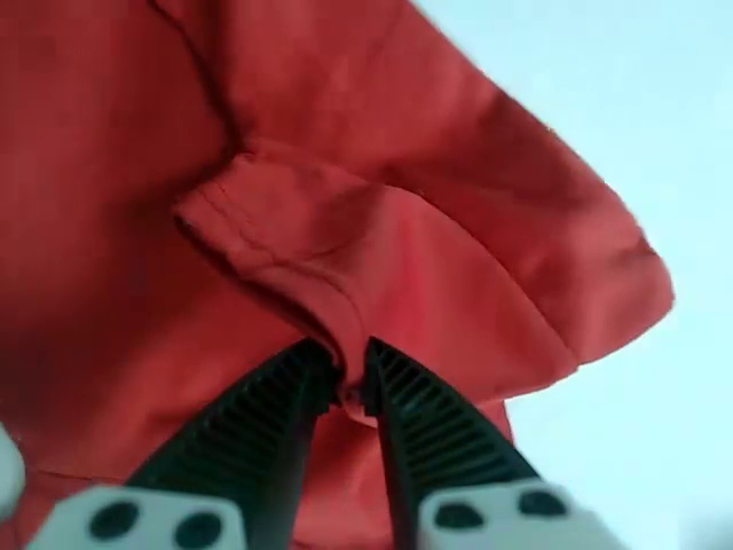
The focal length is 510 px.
Input: What's the distance to the spot at pixel (x=17, y=376) from the camera position, in centimeters? Round it. Format: JSON
Output: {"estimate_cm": 15}
Input: Are the camera and the spot at pixel (x=415, y=465) separated by more than 20 cm? Format: JSON
Output: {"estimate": false}
Input: Give me the depth of the spot at pixel (x=485, y=340). Measure in centimeters. Round it. Format: JSON
Output: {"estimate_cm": 18}
